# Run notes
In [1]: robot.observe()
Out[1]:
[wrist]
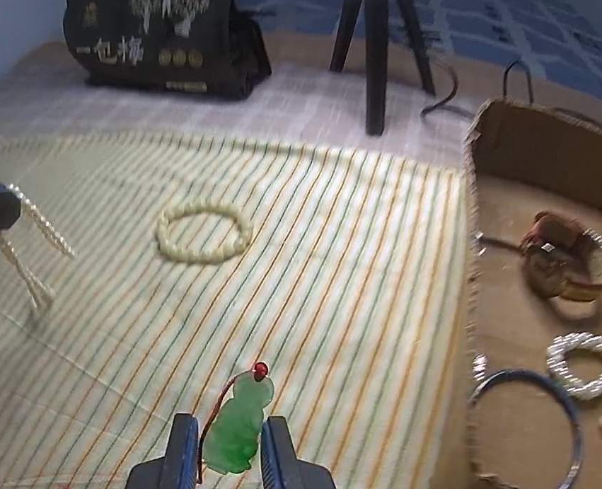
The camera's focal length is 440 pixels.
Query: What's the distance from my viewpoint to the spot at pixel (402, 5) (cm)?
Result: The depth is 35.6 cm.
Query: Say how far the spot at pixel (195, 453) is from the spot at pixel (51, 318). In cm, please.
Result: approx 18.6 cm
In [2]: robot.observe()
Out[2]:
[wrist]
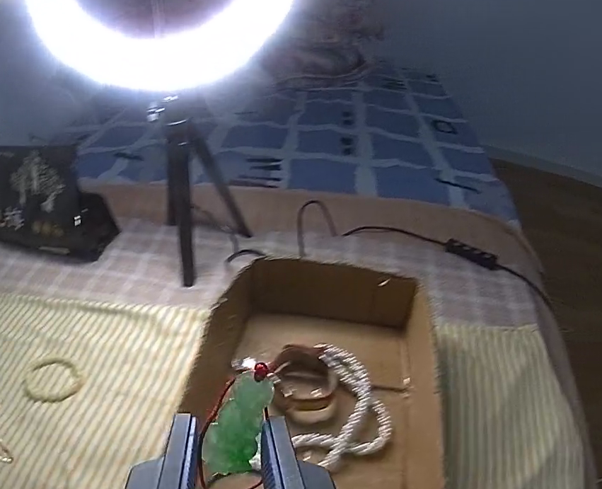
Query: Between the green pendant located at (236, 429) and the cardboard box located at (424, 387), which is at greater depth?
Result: Looks like the cardboard box.
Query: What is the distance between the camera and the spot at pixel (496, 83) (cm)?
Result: I'd say 151.2 cm.
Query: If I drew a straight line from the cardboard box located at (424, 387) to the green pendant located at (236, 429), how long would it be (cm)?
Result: Estimated: 24.2 cm.
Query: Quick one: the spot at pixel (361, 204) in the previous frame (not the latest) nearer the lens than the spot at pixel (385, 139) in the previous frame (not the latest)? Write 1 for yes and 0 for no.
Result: 1
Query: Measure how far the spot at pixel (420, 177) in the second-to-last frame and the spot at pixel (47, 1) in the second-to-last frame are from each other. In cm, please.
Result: Looks like 66.7 cm.
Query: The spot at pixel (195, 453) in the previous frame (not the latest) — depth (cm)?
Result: The spot at pixel (195, 453) in the previous frame (not the latest) sits about 9.7 cm away.
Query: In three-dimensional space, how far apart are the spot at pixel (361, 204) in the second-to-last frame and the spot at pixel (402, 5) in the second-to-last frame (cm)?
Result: Roughly 21.6 cm in a straight line.
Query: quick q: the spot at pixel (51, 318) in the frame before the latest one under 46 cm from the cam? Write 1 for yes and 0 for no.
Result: 1
